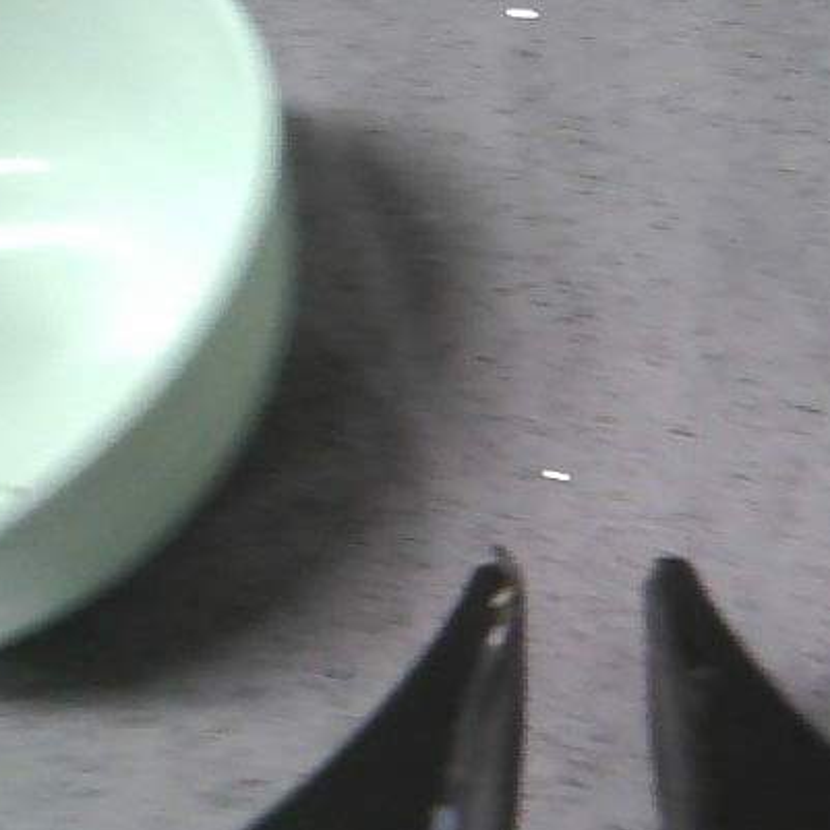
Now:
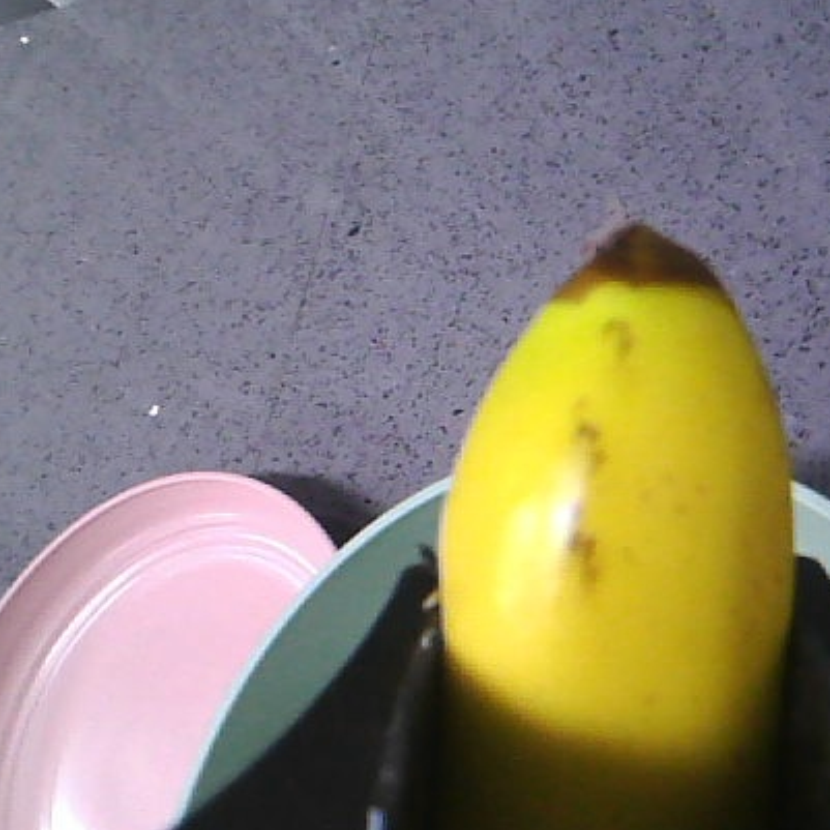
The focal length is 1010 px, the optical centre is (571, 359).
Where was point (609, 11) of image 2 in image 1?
out of view
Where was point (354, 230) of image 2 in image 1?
out of view
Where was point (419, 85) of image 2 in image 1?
out of view
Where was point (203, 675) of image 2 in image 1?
out of view
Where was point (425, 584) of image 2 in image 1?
on the gripper
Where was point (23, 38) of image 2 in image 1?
out of view
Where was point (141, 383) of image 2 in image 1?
out of view
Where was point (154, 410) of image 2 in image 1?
out of view
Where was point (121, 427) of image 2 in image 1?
out of view
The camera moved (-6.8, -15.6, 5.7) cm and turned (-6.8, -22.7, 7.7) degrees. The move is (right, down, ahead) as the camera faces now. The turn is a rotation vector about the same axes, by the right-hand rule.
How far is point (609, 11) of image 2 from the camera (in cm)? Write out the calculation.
Same point in image 1: out of view, so can't triangulate
Depth by eye: about 44.1 cm
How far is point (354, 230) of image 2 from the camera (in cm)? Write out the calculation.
Same point in image 1: out of view, so can't triangulate
Depth by eye: about 45.1 cm
